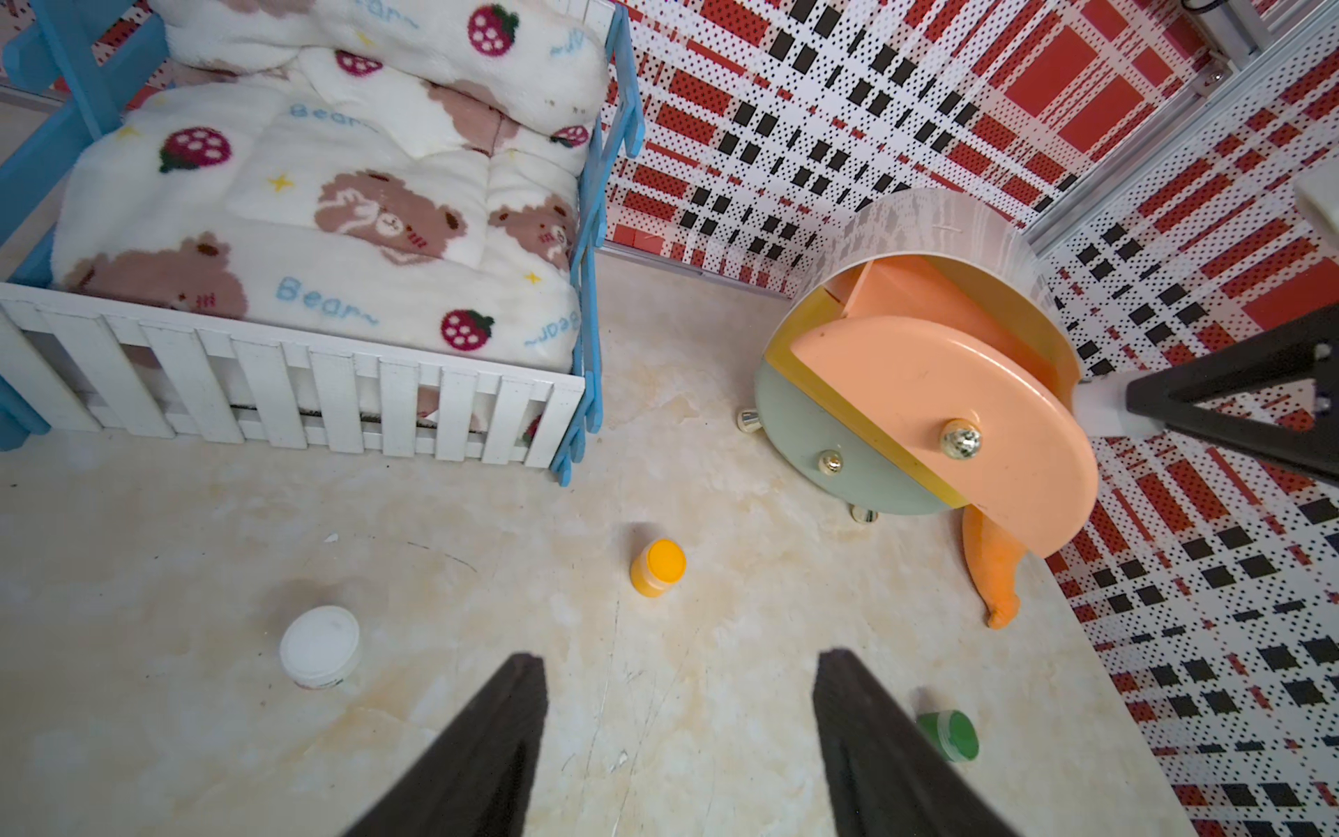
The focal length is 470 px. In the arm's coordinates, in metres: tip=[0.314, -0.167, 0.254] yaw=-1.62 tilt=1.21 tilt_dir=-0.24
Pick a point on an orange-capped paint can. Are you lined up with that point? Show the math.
Orange-capped paint can: pixel (662, 562)
Where the gripper would land if lowered vertically: (487, 776)
Gap right in the picture: about 0.089 m
Gap up in the picture: about 0.119 m
Picture right, in the arm's axes = (cos(yaw), sin(yaw)) = (cos(-1.62), sin(-1.62)) = (-0.049, -0.999)
Picture up, in the arm's axes = (-sin(yaw), cos(yaw)) = (0.999, -0.049)
Move = gap right * picture right + gap up * picture up = 0.089 * (-0.049, -0.999) + 0.119 * (0.999, -0.049) = (0.115, -0.095) m
Goal = tip + move = (0.314, -0.167) + (0.115, -0.095) = (0.429, -0.262) m
Distance to move = sqrt(0.115^2 + (-0.095)^2) = 0.149 m
Lined up (within 0.02 m)? 0.149 >= 0.02, so no
